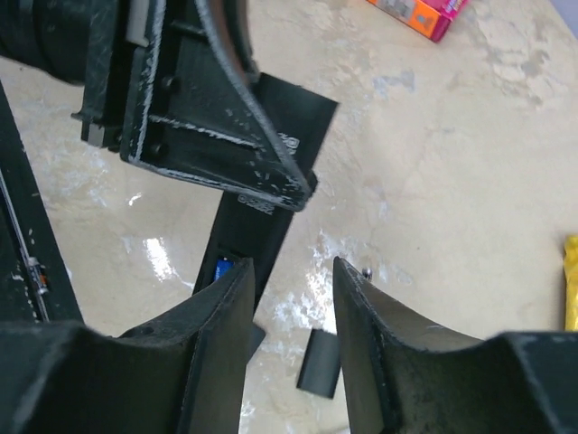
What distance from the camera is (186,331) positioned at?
0.242 feet

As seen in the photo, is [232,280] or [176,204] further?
[176,204]

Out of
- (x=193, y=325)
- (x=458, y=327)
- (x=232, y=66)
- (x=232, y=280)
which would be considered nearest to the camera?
(x=193, y=325)

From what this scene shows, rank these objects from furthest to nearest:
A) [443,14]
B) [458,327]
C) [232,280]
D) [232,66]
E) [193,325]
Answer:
[443,14] > [458,327] > [232,66] > [232,280] > [193,325]

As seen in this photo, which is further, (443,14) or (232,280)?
(443,14)

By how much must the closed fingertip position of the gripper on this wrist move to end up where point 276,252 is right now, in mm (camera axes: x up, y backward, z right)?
(2, -41, -9)

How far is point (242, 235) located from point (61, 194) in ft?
1.037

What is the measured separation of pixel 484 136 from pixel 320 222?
234mm

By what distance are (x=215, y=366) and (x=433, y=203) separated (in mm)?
385

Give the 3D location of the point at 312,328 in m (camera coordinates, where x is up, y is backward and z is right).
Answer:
(-0.112, -0.376, 0.018)

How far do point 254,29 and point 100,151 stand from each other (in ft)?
0.794

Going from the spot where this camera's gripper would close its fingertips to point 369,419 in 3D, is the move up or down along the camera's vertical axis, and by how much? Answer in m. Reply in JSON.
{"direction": "down", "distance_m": 0.025}

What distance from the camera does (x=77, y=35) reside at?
0.150m

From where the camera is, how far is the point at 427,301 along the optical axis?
389 millimetres

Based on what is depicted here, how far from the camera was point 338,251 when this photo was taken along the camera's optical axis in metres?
0.396

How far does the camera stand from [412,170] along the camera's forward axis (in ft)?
1.380

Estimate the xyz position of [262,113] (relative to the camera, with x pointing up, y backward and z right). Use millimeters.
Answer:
(48, -156, -15)

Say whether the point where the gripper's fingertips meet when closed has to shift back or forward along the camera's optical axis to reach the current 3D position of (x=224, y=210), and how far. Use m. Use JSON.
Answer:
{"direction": "forward", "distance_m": 0.034}

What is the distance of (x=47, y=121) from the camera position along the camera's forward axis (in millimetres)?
411

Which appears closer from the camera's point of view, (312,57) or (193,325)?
(193,325)

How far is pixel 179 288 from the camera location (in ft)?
1.243

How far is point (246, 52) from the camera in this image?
0.571ft

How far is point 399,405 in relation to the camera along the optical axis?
0.060 metres

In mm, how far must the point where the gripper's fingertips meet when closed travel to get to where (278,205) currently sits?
34

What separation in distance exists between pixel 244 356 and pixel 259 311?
0.269 meters

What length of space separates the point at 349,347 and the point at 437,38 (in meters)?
0.475

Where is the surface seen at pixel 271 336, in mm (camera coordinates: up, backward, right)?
(-120, -373, -26)
